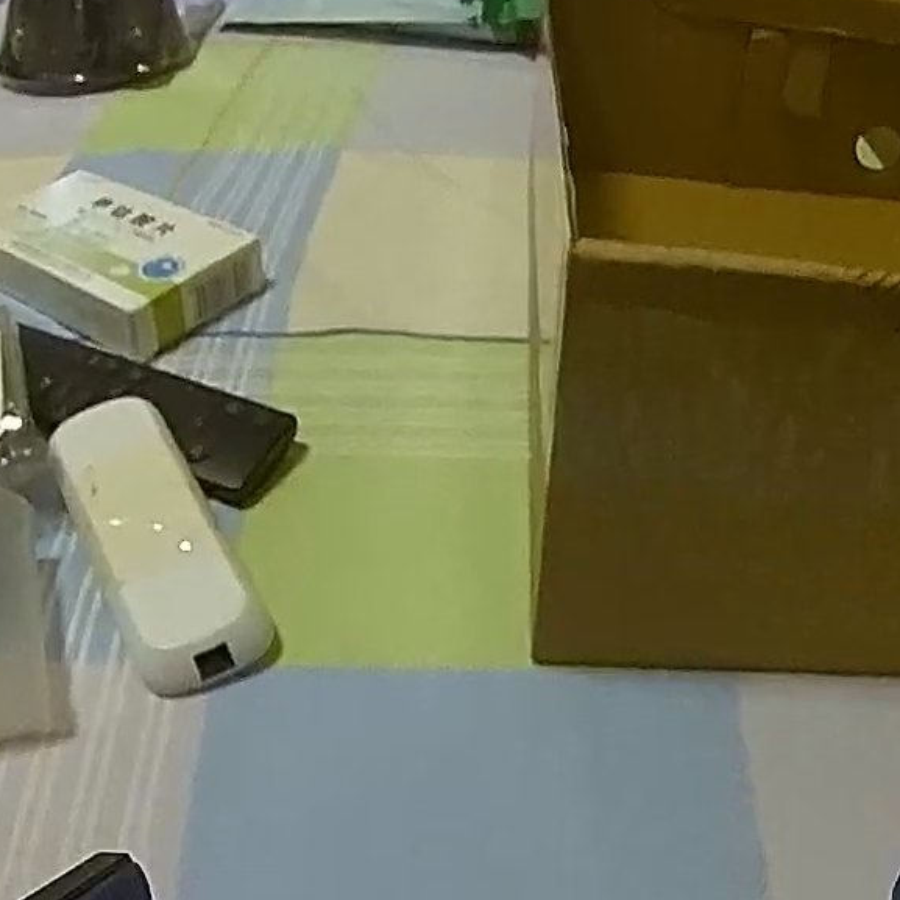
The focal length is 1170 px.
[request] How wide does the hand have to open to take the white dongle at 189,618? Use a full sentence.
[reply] The white dongle at 189,618 measures 3.6 cm across.
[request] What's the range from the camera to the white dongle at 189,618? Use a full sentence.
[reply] Measured from the camera, the white dongle at 189,618 is 31.0 cm away.
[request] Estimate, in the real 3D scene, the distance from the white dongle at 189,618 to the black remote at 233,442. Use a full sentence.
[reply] The Euclidean distance from the white dongle at 189,618 to the black remote at 233,442 measures 8.4 cm.
